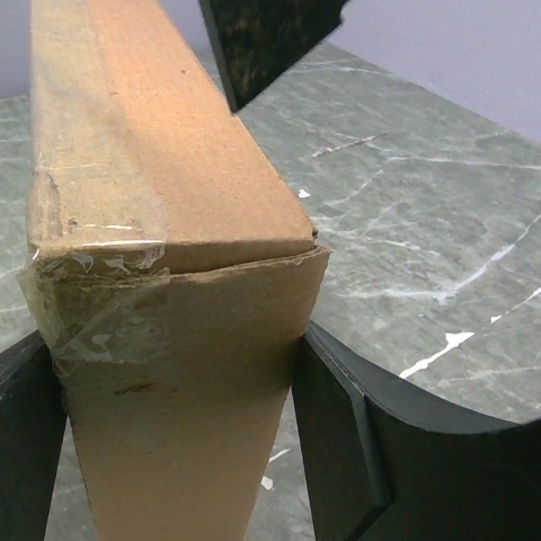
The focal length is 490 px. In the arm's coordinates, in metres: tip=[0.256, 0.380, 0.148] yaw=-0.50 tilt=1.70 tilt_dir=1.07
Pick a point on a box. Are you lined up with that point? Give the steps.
Box: at (171, 276)
Spot straight below the gripper: (187, 329)
Offset right in the image ≈ 0.000 m
Offset up in the image ≈ -0.026 m, ignoring height (the point only appears above the landing spot because of the viewpoint)
Image right, in the arm's axes = (cos(yaw), sin(yaw)) = (cos(-0.50), sin(-0.50)) = (0.878, -0.479)
Image up, in the arm's axes = (-sin(yaw), cos(yaw)) = (0.479, 0.878)
Move = offset right × image right + offset up × image up = 0.000 × (0.878, -0.479) + (-0.026) × (0.479, 0.878) = (-0.012, -0.023) m
Goal = tip + move = (0.256, 0.380) + (-0.012, -0.023) = (0.244, 0.357) m
Length of the move = √((-0.012)² + (-0.023)²) = 0.026 m
Lined up (within 0.02 m)? 0.026 ≥ 0.02, so no
